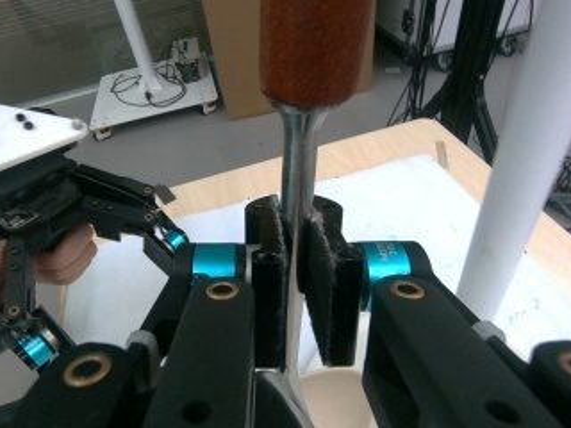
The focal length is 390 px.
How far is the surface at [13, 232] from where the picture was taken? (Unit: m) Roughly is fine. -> 0.2
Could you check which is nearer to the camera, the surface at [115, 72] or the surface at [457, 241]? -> surface at [457, 241]
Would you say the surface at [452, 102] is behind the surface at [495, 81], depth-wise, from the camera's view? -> no
